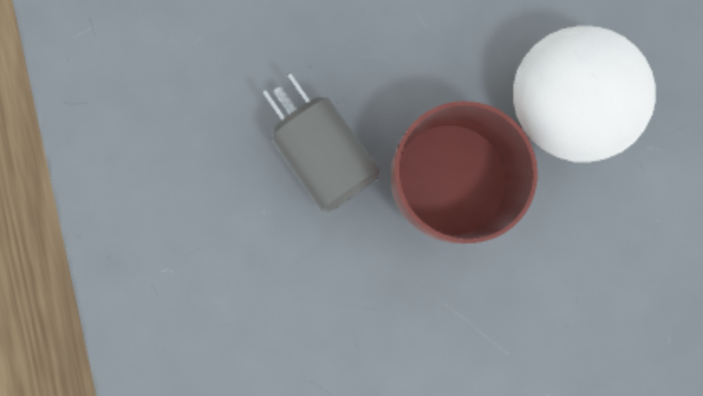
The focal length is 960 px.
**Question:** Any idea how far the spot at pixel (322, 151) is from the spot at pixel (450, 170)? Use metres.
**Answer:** 0.063m.

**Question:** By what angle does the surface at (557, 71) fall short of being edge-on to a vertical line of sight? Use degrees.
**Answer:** 52 deg.

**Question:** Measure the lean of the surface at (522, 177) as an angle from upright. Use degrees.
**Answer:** 3 deg.

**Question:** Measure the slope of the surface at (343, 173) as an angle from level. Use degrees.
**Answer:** 0 deg.

